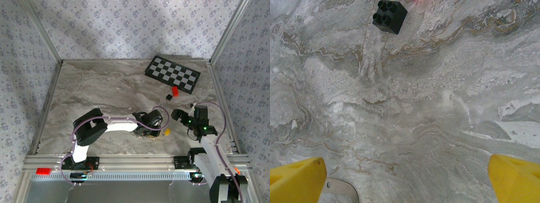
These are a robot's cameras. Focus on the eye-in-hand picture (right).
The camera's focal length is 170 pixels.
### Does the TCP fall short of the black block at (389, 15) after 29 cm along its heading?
No.

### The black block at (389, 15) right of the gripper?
No.

